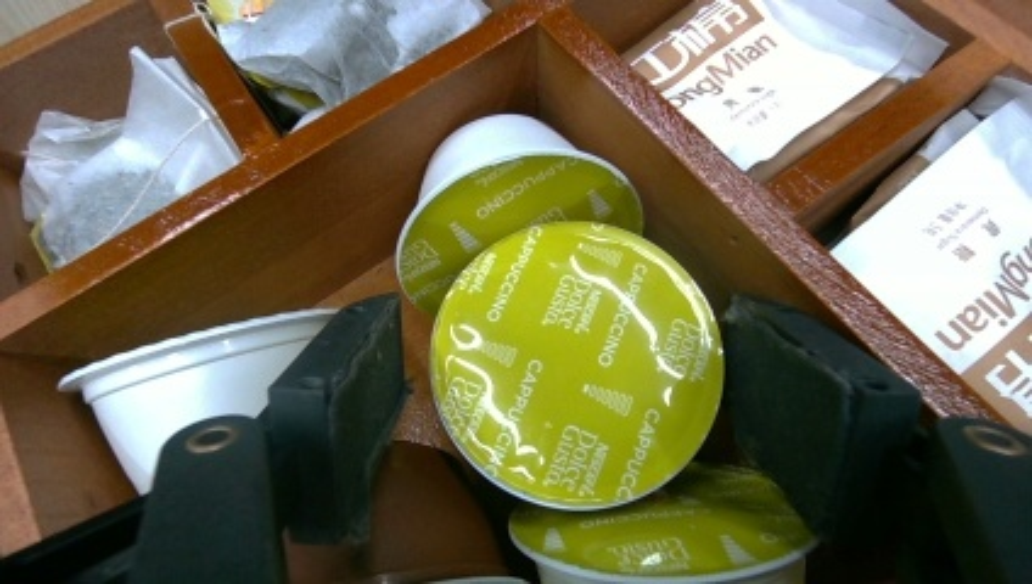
How wide is the yellow-green cappuccino capsule from the gripper's point of view, in centimeters? Leave out the unit. 4.8
Tell me how far into the scene the white cup sits, measured from the camera. (in centimeters) Leave out the unit. 8.9
how far away is the yellow-green cappuccino capsule from the camera in this shot
(in centimeters) Leave out the unit. 9.3
